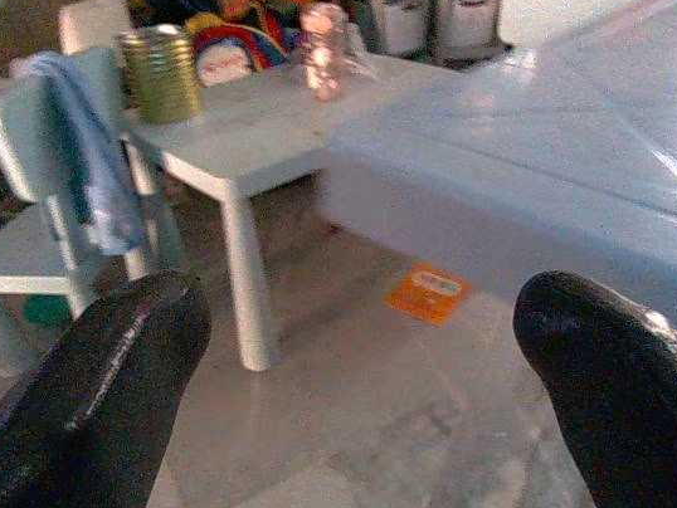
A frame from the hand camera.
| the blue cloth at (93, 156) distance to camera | 34.1 in. |
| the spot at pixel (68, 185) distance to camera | 35.1 in. |
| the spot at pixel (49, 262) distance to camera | 36.8 in. |
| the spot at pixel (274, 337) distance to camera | 42.5 in. |
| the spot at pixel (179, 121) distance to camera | 41.2 in. |
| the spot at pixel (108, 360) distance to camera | 2.6 in. |
